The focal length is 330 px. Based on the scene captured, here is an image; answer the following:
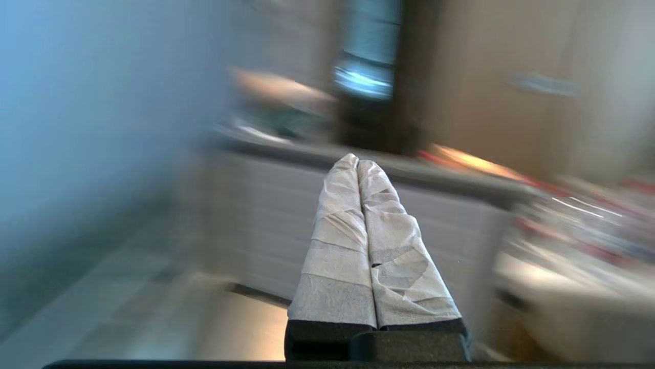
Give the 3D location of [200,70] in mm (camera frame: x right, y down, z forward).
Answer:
(-195, -182, 509)

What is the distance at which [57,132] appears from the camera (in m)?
0.276

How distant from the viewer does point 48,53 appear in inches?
10.13

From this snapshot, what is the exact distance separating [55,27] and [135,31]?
0.355ft

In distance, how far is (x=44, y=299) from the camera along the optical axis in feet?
1.126

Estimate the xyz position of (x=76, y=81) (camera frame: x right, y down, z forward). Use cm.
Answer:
(-21.9, -9.4, 28.7)

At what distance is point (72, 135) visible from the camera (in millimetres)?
291

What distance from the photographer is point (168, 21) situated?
411 mm

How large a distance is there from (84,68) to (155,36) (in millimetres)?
127

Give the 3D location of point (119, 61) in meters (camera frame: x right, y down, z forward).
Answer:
(-0.213, -0.131, 0.338)

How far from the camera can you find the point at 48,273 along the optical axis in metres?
0.331

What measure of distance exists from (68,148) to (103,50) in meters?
0.101

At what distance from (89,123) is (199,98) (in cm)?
22.7

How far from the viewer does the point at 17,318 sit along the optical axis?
33.4 centimetres

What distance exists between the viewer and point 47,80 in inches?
10.20

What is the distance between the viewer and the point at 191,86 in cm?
48.9
